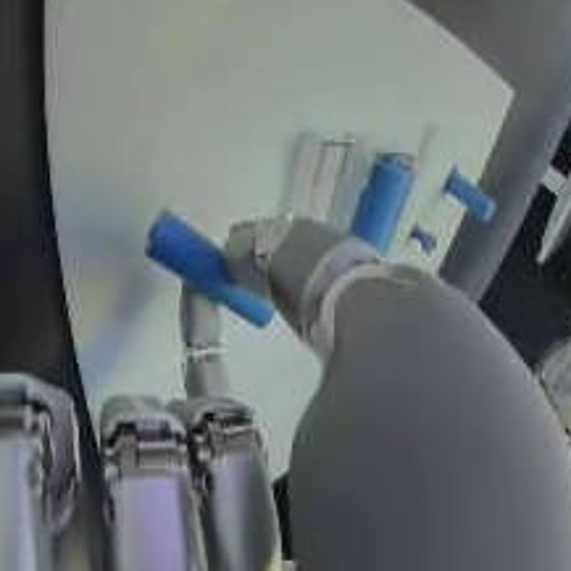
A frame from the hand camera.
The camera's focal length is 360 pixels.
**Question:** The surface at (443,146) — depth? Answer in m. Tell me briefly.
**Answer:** The z-distance from the camera to the surface at (443,146) is 0.265 m.

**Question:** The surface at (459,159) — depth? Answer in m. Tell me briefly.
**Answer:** The z-distance from the camera to the surface at (459,159) is 0.295 m.

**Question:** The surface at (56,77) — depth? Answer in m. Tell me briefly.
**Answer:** The z-distance from the camera to the surface at (56,77) is 0.088 m.

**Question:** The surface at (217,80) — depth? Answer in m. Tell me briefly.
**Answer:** The z-distance from the camera to the surface at (217,80) is 0.126 m.

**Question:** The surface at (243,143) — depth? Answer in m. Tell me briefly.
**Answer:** The z-distance from the camera to the surface at (243,143) is 0.148 m.

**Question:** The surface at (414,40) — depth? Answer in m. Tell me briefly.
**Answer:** The z-distance from the camera to the surface at (414,40) is 0.186 m.

